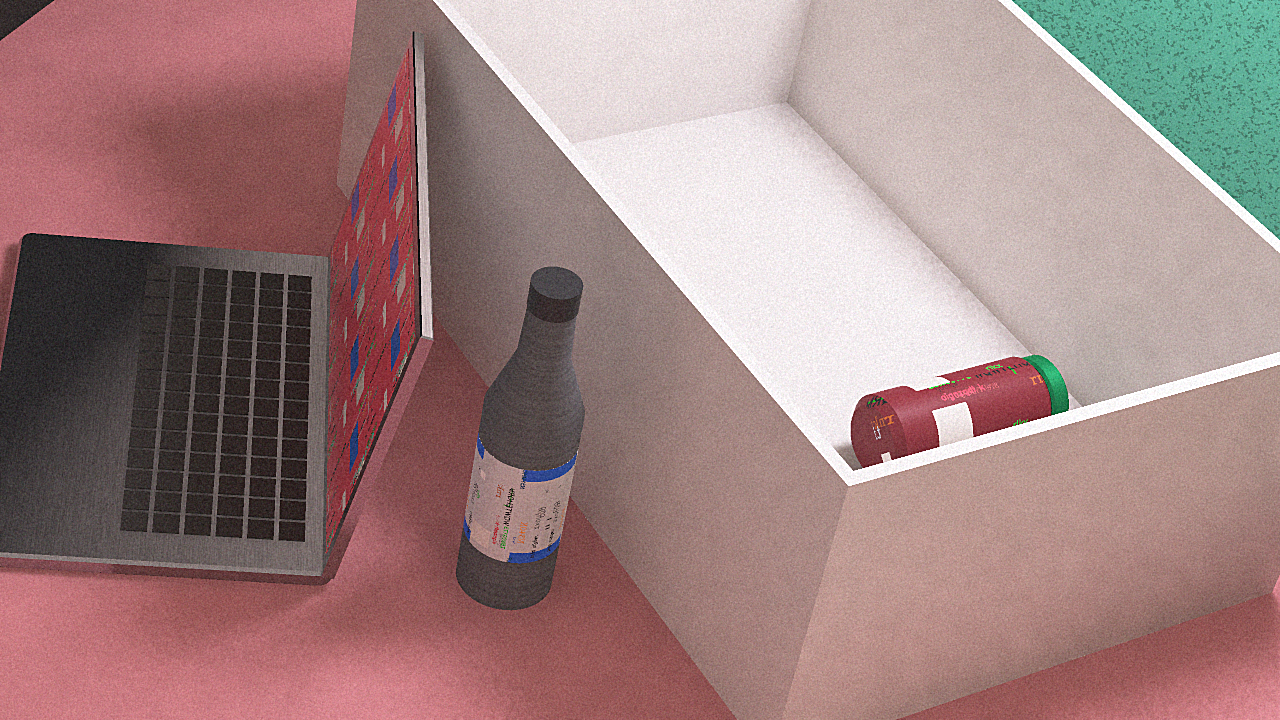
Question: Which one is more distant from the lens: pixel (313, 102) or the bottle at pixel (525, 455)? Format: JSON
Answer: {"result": "pixel (313, 102)"}

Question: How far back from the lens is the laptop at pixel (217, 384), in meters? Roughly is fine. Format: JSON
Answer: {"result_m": 1.7}

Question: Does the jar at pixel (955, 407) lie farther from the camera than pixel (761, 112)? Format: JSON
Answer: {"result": false}

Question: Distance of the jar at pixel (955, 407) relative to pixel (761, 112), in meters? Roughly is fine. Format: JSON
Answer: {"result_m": 0.4}

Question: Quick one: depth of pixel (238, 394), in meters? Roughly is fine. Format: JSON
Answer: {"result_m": 1.7}

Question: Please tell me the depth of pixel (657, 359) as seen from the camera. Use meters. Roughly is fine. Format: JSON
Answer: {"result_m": 1.5}

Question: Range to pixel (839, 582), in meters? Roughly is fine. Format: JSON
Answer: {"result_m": 1.4}

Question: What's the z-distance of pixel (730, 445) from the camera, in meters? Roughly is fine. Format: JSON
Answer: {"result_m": 1.5}

